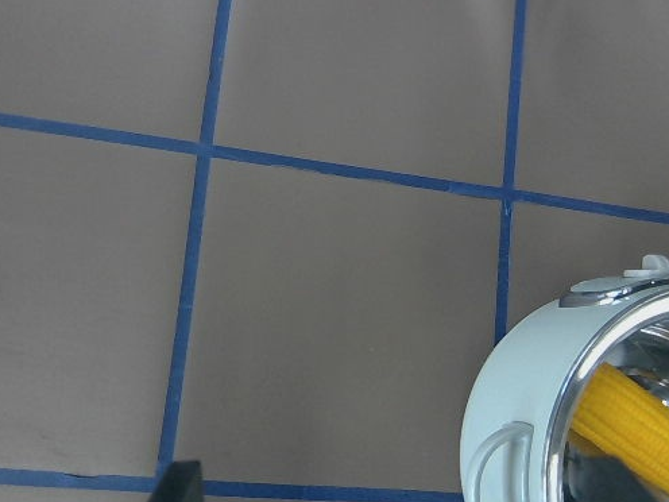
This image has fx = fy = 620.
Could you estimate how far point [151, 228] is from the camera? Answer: About 448 millimetres.
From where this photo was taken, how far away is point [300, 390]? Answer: About 450 millimetres.
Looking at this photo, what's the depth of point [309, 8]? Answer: About 497 millimetres.
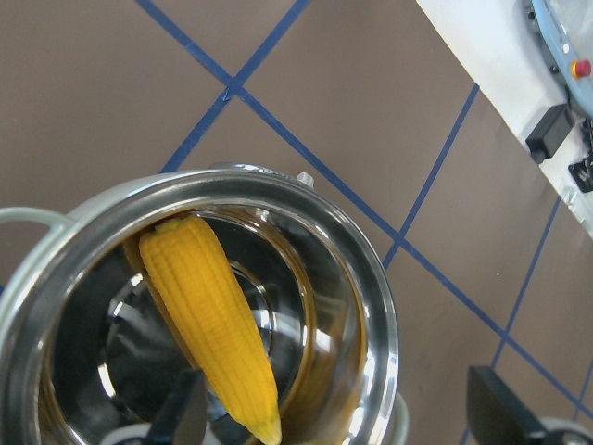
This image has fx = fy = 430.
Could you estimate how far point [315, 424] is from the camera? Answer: About 321 millimetres.
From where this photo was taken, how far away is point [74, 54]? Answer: About 316 millimetres.
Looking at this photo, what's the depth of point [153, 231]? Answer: About 260 millimetres.
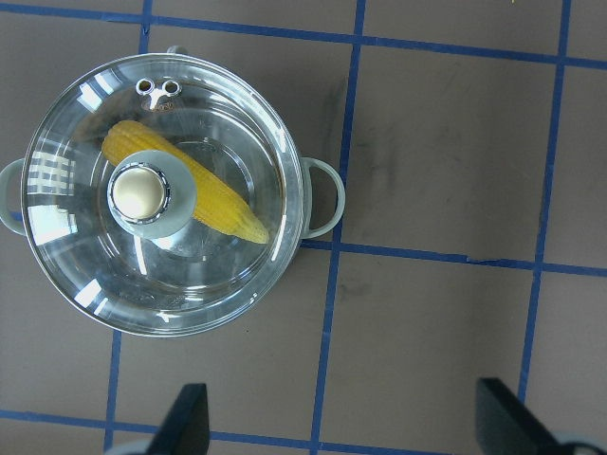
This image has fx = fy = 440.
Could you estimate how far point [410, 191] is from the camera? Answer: About 505 millimetres.
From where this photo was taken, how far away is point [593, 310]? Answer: About 511 millimetres.
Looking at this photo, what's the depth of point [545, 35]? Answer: About 498 millimetres.
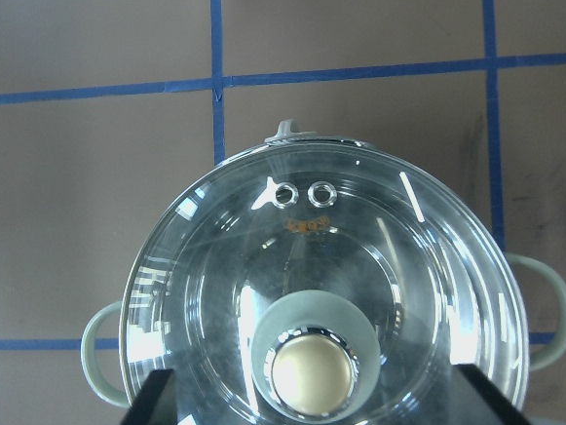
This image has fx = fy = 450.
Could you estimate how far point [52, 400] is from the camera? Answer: About 428 millimetres.
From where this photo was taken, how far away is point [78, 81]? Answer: About 422 millimetres.
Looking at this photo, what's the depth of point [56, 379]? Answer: About 427 millimetres.
